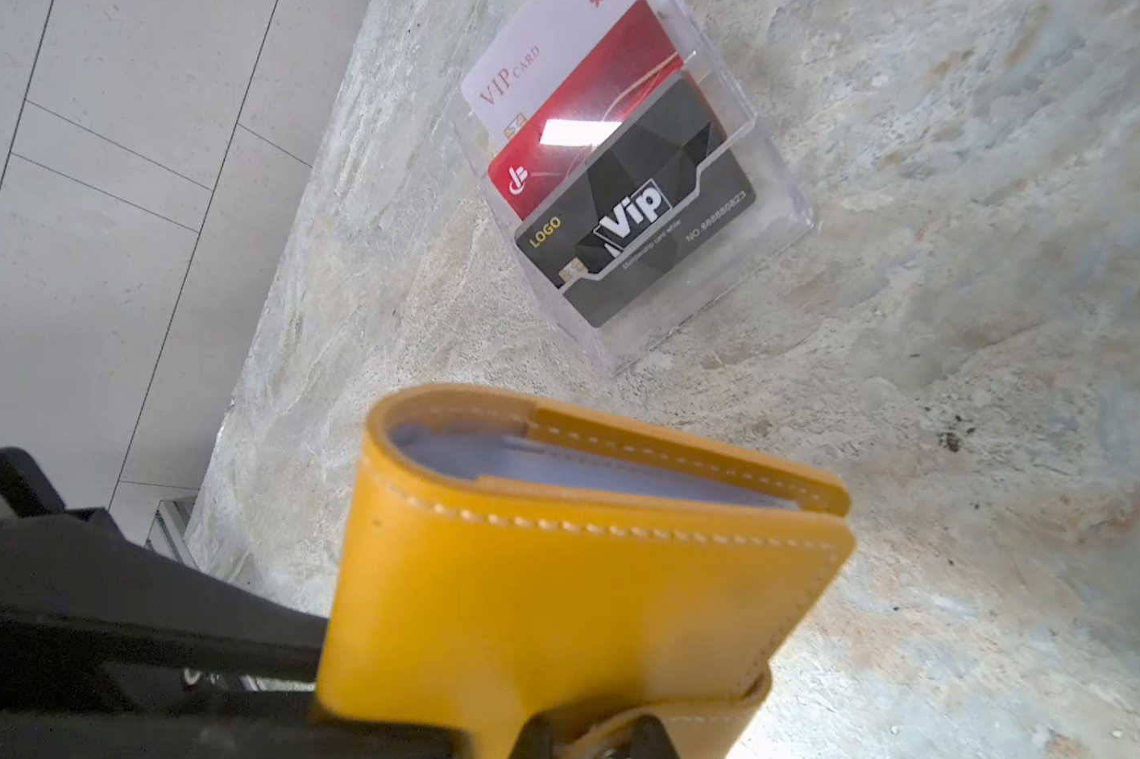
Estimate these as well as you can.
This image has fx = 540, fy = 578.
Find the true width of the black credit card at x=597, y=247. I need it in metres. 0.054
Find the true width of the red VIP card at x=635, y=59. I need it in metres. 0.028
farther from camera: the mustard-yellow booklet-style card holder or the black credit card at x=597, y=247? black credit card
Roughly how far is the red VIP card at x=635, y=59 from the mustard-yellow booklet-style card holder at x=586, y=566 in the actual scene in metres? 0.200
